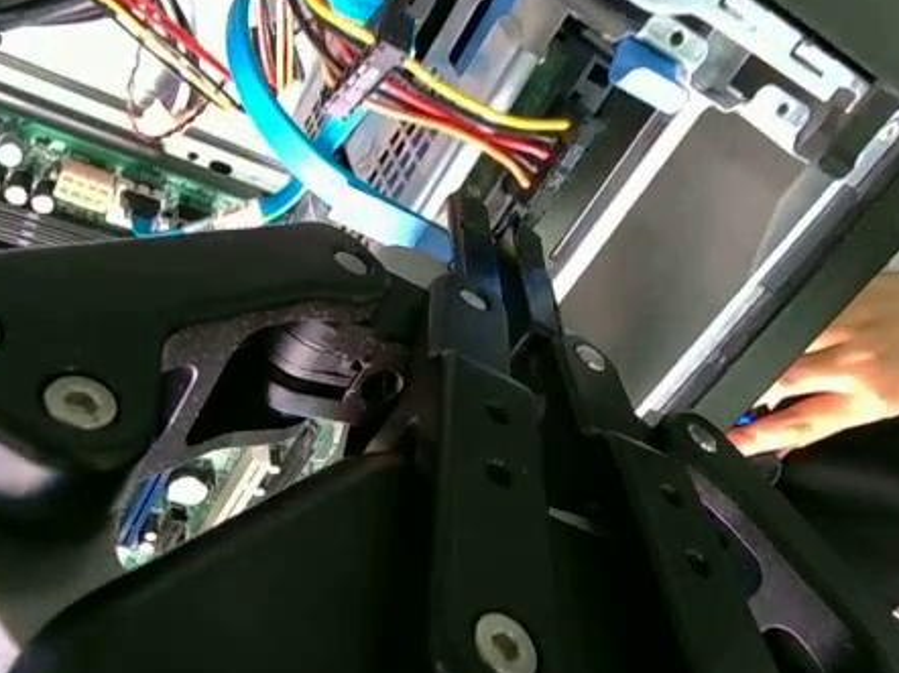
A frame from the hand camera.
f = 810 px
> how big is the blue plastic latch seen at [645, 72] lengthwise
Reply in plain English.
Estimated 1.8 cm.
